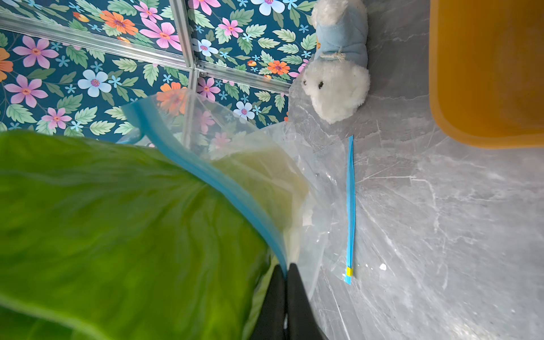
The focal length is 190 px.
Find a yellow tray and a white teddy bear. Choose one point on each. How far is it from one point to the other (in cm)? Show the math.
Yellow tray: pixel (486, 48), depth ≈ 18.7 cm
White teddy bear: pixel (335, 77), depth ≈ 32.8 cm
Gap across the image ≈ 11.5 cm
Depth gap = 32.8 - 18.7 = 14.1 cm
Straight-line distance = √(gap across the image² + depth gap²) = √(11.5² + 14.1²) = 18.2 cm
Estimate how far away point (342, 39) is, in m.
0.316
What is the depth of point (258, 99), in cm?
84.1
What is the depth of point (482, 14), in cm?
18.6
